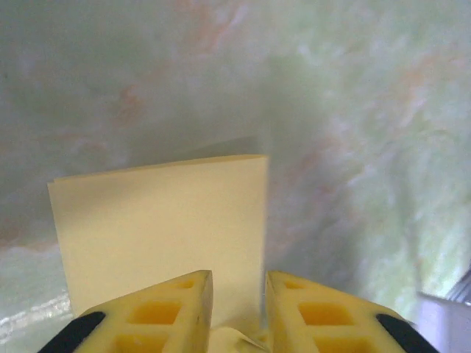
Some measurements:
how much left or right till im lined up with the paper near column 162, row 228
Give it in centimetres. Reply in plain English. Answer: Probably 3.6 cm to the left.
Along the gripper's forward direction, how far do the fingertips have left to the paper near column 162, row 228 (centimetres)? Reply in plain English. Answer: Something like 3.5 cm.
